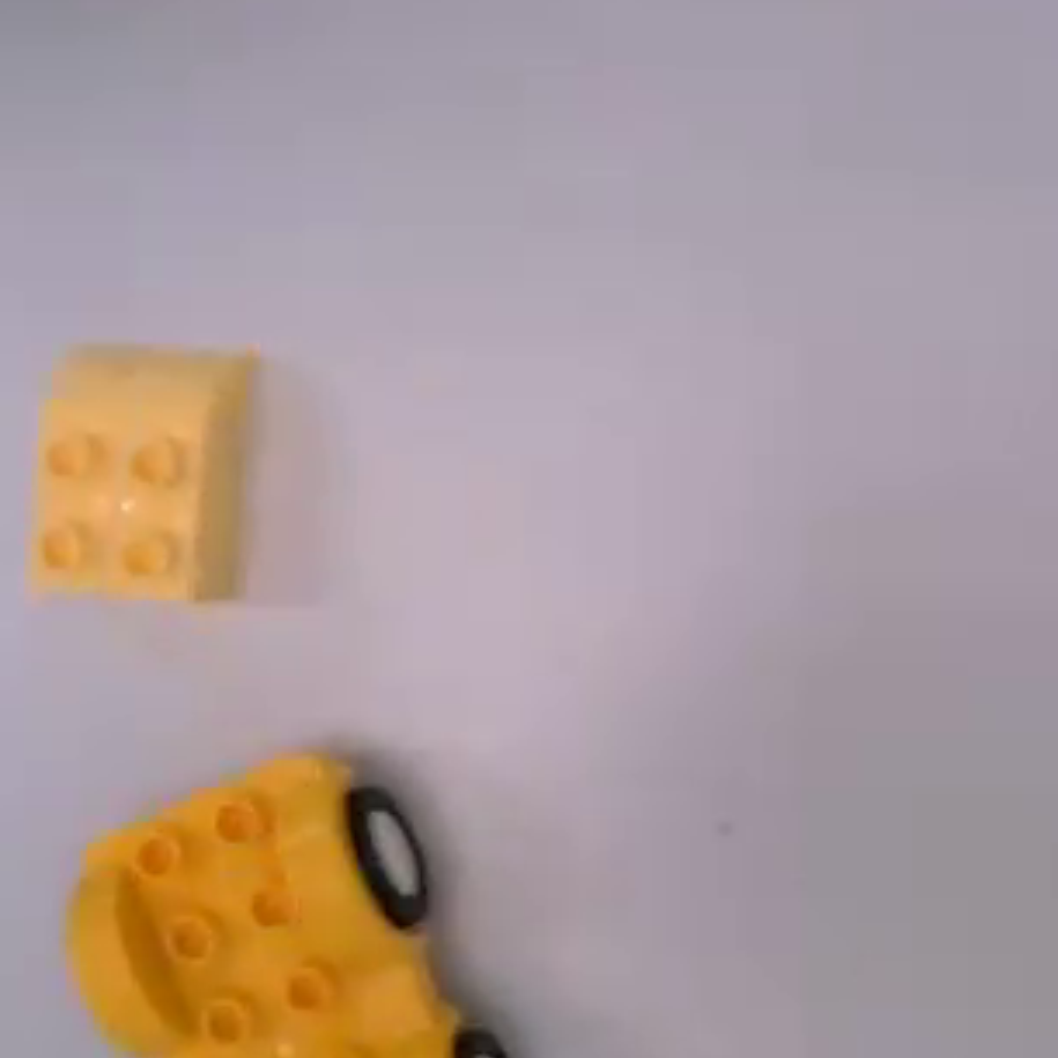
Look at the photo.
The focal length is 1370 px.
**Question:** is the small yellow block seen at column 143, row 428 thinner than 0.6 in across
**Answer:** No

